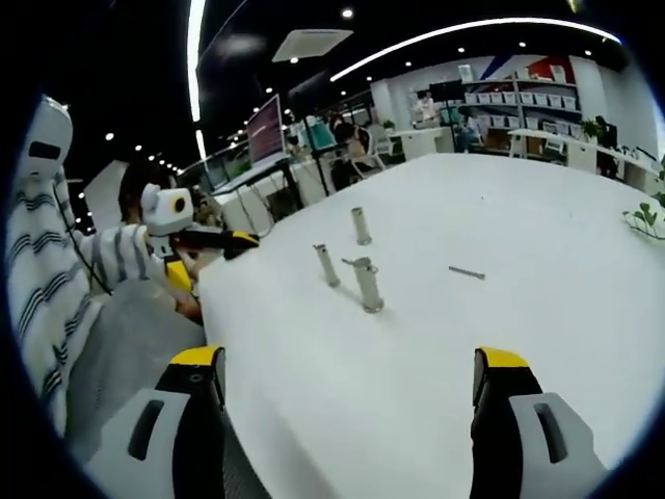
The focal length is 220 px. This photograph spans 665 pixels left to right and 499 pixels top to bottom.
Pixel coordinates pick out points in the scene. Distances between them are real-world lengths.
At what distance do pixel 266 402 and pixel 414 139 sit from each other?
3542 millimetres

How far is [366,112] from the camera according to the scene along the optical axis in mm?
5112

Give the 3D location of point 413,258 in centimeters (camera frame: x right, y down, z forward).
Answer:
(10.3, 0.6, 31.5)

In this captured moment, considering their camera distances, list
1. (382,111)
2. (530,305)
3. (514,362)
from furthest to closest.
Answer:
(382,111) → (530,305) → (514,362)

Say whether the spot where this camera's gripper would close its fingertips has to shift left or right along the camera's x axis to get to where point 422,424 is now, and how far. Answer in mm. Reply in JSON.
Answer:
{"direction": "right", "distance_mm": 57}

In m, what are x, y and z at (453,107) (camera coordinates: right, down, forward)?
(1.857, -2.474, 2.770)

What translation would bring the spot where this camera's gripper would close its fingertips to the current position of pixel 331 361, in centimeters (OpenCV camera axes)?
(-1.6, 4.7, 8.0)

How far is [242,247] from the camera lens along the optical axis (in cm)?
33.2

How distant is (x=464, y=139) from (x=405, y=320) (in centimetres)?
419.2

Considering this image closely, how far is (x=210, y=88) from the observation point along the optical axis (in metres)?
2.438

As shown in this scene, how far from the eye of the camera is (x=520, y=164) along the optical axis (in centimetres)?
58.9

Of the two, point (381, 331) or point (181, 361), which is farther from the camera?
point (381, 331)

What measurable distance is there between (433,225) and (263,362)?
353mm

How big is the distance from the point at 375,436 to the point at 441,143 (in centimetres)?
399.8

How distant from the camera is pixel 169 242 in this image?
241 mm

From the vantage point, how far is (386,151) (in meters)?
3.363

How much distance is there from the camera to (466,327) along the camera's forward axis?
0.188m

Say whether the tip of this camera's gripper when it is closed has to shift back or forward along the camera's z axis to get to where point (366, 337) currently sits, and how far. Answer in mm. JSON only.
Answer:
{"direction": "forward", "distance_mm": 95}

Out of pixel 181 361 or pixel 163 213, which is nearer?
pixel 181 361

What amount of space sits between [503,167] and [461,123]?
3538 mm

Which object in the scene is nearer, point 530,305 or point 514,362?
point 514,362

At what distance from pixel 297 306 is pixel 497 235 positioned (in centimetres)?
33.0

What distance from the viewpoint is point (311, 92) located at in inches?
62.59

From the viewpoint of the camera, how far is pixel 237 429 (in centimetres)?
14.7

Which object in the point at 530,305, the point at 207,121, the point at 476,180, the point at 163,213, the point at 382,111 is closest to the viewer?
the point at 530,305

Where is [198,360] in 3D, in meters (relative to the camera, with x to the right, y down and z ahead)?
(-0.068, 0.050, 0.079)

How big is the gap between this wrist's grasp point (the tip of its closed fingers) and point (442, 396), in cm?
9.6
